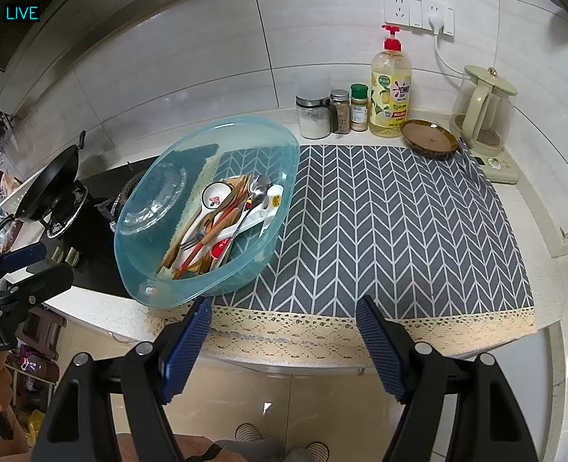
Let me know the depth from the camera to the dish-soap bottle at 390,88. Around 39.4 centimetres.
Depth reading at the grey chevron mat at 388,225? That's 35.3 centimetres.
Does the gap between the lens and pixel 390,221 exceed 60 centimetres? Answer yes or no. No.
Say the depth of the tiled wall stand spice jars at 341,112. Roughly 46.9 centimetres.
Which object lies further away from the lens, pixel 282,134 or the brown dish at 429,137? The brown dish at 429,137, by depth.
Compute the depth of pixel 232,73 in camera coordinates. The depth is 48.6 centimetres.
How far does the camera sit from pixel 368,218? Around 36.6 centimetres.
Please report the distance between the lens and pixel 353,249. Estimated at 33.7 centimetres.
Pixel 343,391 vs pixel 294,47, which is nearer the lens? The closer one is pixel 294,47.
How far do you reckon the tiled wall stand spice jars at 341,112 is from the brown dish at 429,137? I get 22.0 centimetres.
